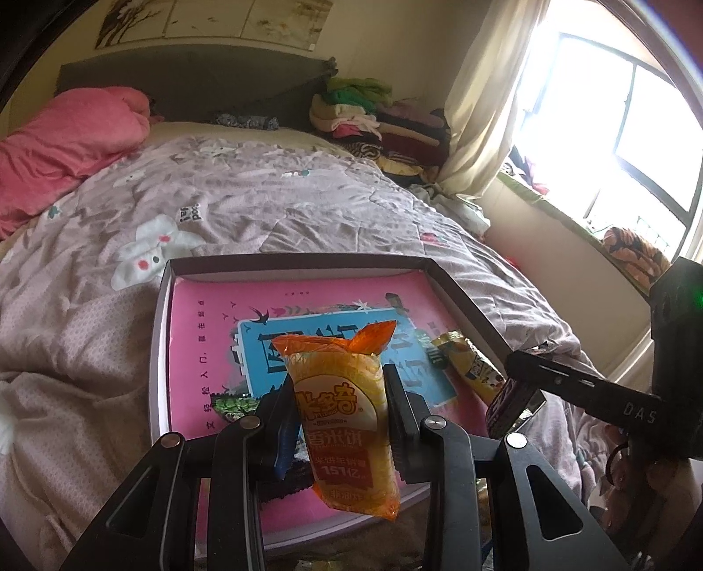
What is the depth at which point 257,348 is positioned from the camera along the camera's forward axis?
198 millimetres

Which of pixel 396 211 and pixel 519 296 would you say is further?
pixel 396 211

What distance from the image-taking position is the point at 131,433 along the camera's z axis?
111 mm

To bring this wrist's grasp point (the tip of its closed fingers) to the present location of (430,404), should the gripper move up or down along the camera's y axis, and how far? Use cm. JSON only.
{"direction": "down", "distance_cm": 4.9}

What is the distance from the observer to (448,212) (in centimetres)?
137.3

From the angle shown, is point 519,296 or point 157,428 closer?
point 157,428

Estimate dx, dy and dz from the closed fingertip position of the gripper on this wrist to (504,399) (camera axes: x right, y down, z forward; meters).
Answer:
(0.102, 0.029, 0.014)

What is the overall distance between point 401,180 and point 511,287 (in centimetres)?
142.1

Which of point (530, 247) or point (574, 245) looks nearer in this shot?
point (574, 245)

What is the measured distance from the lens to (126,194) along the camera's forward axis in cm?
32.2

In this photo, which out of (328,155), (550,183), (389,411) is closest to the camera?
(389,411)

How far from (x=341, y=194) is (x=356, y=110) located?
124.4cm

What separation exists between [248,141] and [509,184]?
1.638 m

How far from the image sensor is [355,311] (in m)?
0.260

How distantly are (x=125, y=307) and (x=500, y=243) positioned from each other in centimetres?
189.8

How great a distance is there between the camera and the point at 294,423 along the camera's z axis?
0.289 ft

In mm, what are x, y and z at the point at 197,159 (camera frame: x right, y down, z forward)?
(-356, -338, 515)

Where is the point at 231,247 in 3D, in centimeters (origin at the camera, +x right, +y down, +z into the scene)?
(-13.4, -6.3, 29.5)

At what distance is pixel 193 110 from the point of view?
3.977ft

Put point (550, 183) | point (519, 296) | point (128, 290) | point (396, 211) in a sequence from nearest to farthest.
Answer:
point (128, 290) → point (519, 296) → point (396, 211) → point (550, 183)

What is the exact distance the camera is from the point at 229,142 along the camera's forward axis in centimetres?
66.2

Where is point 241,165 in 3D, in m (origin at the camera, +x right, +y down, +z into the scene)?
(-0.245, -0.318, 0.548)

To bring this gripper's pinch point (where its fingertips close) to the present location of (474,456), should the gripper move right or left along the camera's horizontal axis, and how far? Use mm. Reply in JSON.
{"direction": "right", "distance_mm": 39}

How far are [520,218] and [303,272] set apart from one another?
68.35 inches

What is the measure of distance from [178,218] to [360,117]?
1535 millimetres

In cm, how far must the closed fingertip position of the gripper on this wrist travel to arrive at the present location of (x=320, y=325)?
10.7

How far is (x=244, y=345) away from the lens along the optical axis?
197mm
